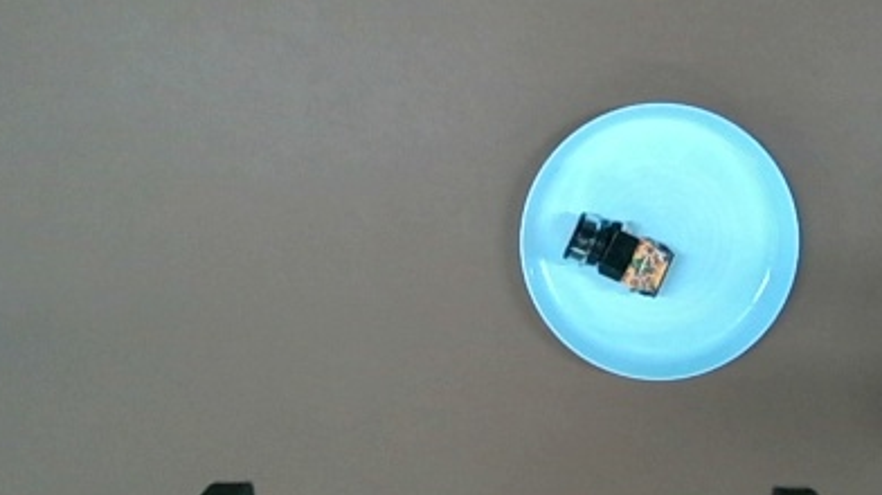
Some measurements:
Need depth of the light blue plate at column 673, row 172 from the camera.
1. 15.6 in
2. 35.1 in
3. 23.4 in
3
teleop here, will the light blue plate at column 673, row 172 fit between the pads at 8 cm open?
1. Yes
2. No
2
